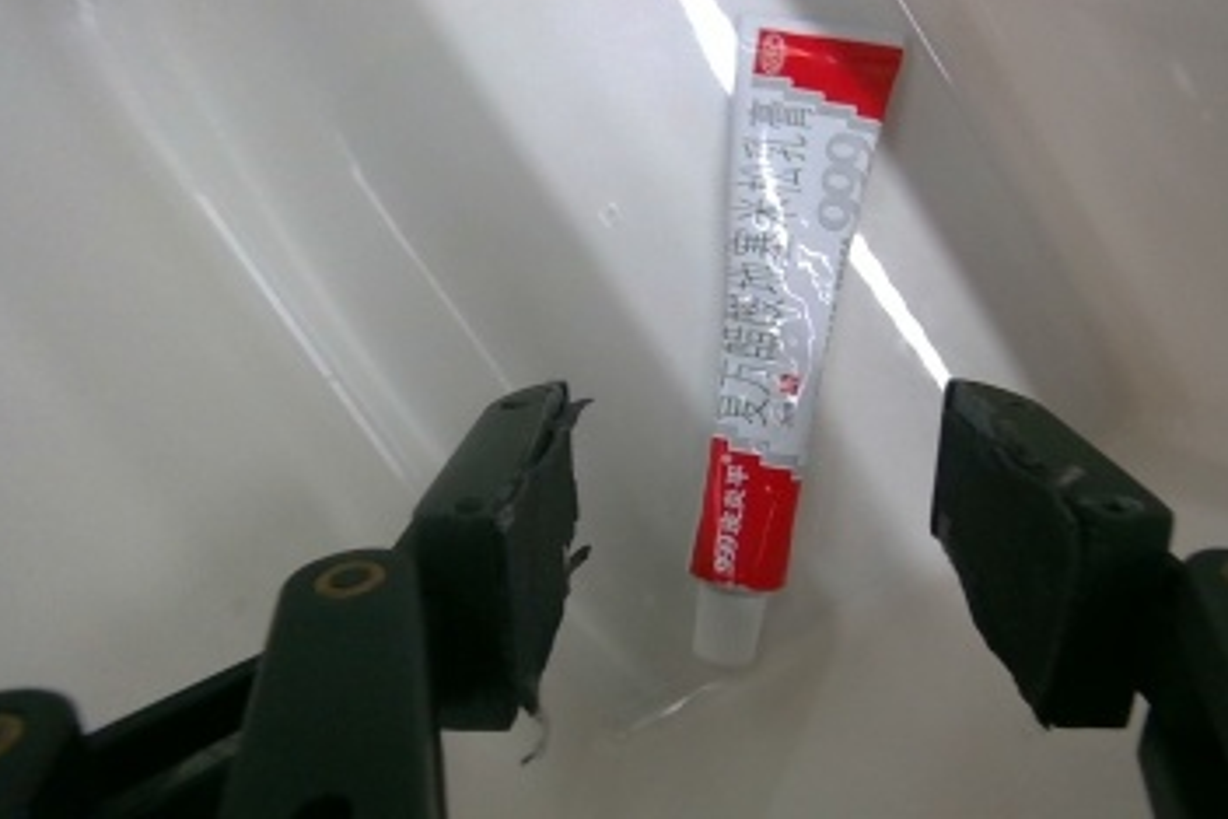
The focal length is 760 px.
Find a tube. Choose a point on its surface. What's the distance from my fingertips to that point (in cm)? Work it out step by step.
Where the fingertips would meet: at (755, 442), depth ≈ 11.2 cm
Tube: at (788, 320), depth ≈ 16.9 cm
Ahead = object depth − fingertip depth = 16.9 − 11.2 = 5.7 cm
Right of the fingertips ≈ 1.2 cm
Down from the fingertips ≈ -2.4 cm
Total distance = √(ahead² + right² + down²) = √(5.7² + 1.2² + (-2.4)²) = 6.3 cm
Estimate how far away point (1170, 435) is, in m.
0.167
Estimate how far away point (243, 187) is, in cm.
16.9
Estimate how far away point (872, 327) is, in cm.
16.9
